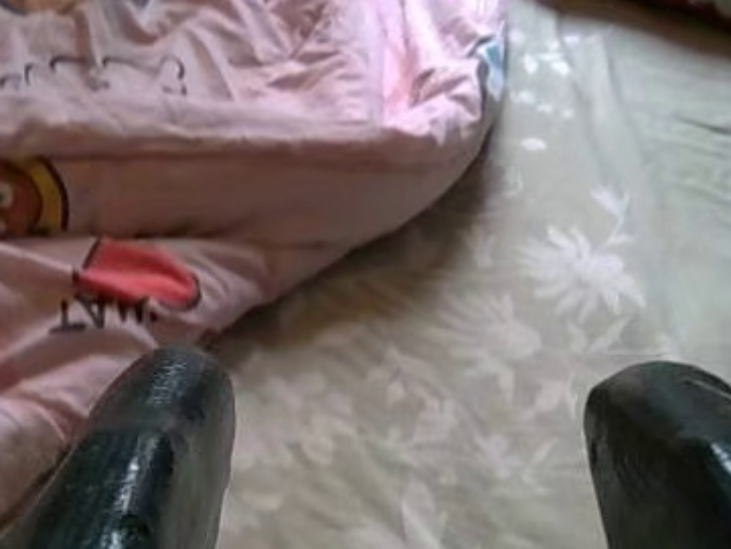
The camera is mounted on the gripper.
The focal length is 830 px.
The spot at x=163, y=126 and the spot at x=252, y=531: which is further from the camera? spot at x=163, y=126
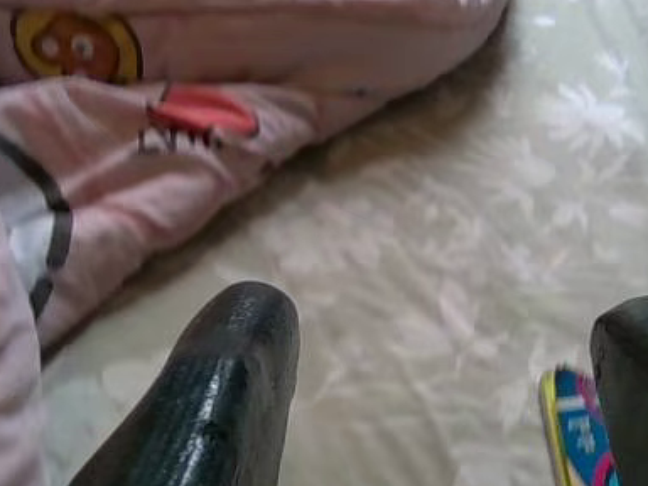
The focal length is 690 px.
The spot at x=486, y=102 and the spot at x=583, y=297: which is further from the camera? spot at x=486, y=102
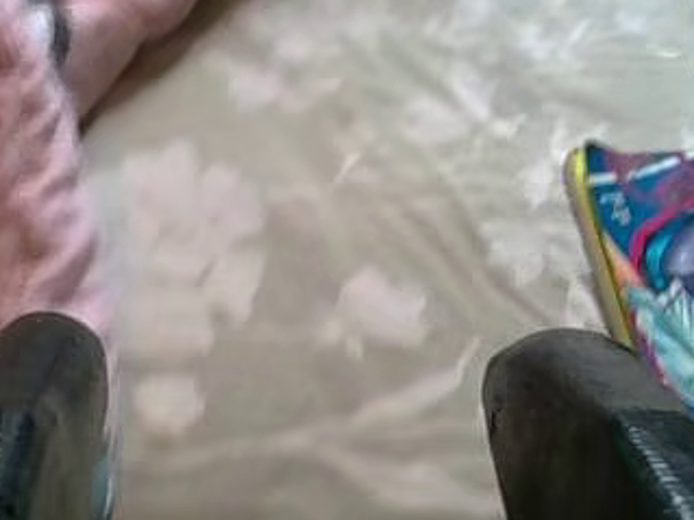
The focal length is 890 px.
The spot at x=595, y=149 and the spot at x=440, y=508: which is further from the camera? spot at x=595, y=149
